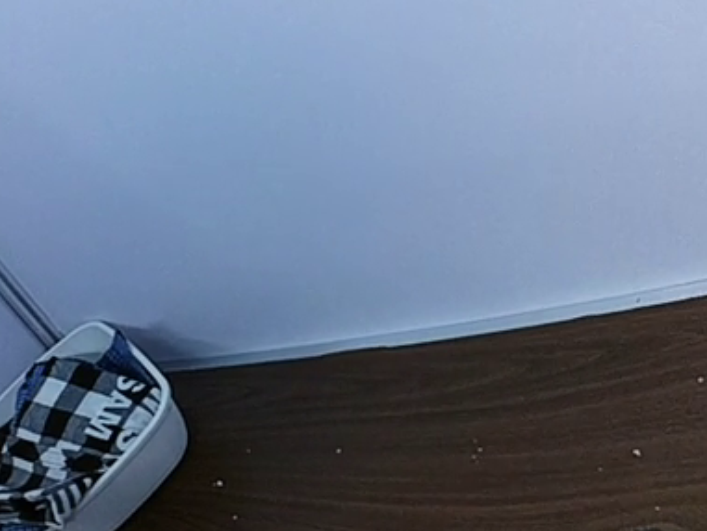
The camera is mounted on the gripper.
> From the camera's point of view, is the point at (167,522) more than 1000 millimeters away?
No.
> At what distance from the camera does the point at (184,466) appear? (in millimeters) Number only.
667
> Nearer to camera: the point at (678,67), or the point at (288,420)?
point at (678,67)
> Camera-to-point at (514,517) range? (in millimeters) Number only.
457
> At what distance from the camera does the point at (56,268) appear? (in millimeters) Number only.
815
